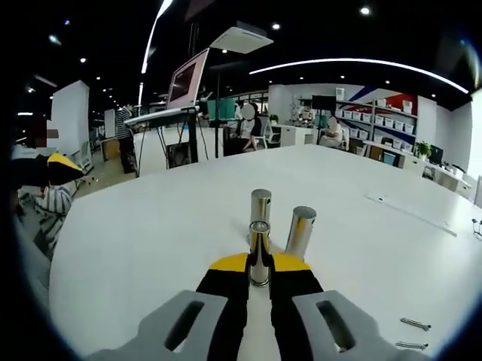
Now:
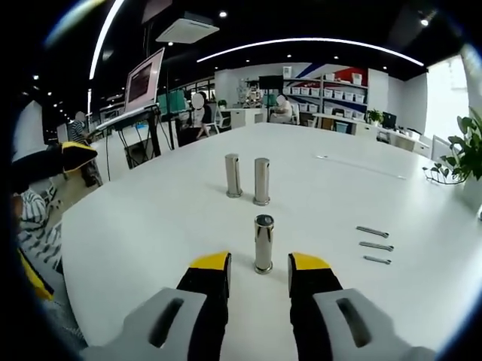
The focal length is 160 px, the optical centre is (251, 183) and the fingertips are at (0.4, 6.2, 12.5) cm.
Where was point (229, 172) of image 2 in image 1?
[255, 210]
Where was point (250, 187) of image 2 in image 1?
[282, 234]
